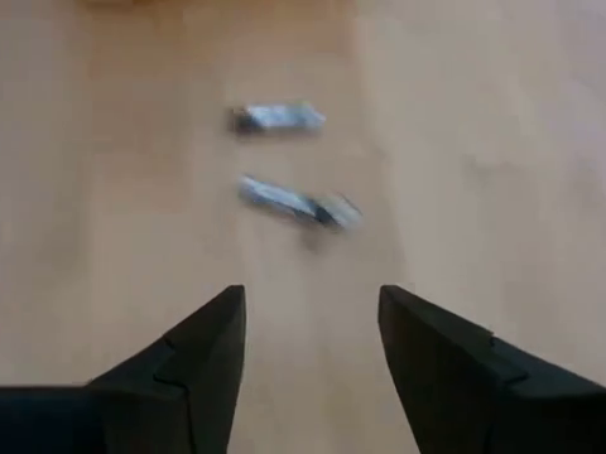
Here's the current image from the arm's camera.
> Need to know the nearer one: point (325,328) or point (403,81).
Point (325,328)
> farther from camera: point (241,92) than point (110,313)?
Yes
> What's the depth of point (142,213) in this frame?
16.8 cm
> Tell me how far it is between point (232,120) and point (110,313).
10.0 cm
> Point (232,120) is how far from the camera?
18.9 cm
